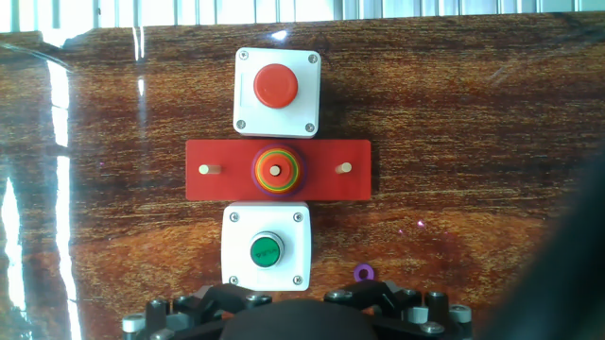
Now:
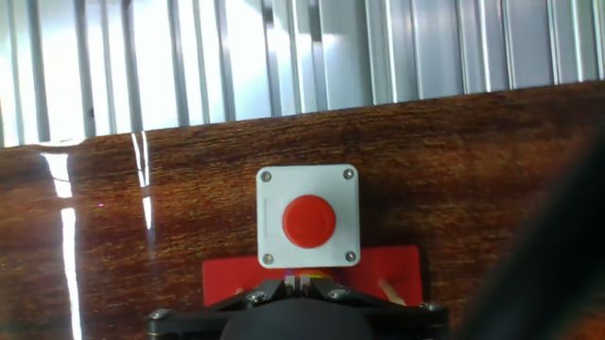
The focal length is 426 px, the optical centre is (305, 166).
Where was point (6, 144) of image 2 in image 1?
[21, 29]
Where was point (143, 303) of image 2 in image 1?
[131, 175]
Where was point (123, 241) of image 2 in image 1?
[118, 120]
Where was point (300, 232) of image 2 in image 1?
[268, 93]
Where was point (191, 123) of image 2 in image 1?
[184, 23]
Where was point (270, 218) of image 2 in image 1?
[245, 90]
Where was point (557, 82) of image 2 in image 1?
[499, 13]
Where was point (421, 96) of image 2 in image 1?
[384, 16]
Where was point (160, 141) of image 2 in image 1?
[156, 36]
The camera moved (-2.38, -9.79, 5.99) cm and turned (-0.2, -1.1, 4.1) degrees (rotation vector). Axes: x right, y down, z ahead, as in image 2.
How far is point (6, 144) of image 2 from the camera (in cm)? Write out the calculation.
Same point in image 1: (21, 29)
Lens distortion: small
Corrected for the turn = (21, 29) rotated by (0.2, 1.1, -4.1) degrees = (23, 49)
Shift in y = 49 − 144 = -95 px
Pixels from centre = 49 − 166 = -117 px
Depth = (focal length × move down − pixels from centre × move ahead) ÷ shift = (426 × (-9.79) − (-117) × 5.99) ÷ (-95) = (-4170.54 − (-700.83)) ÷ (-95) = -3469.71 ÷ (-95) = 36.5 cm
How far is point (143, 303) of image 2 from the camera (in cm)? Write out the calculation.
Same point in image 1: (131, 175)
Lens distortion: small
Corrected for the turn = (131, 175) rotated by (0.2, 1.1, -4.1) degrees = (142, 185)
Shift in y = 185 − 303 = -118 px
Pixels from centre = 185 − 166 = 19 px
Depth = (focal length × move down − pixels from centre × move ahead) ÷ shift = (426 × (-9.79) − 19 × 5.99) ÷ (-118) = (-4170.54 − 113.81) ÷ (-118) = -4284.35 ÷ (-118) = 36.3 cm
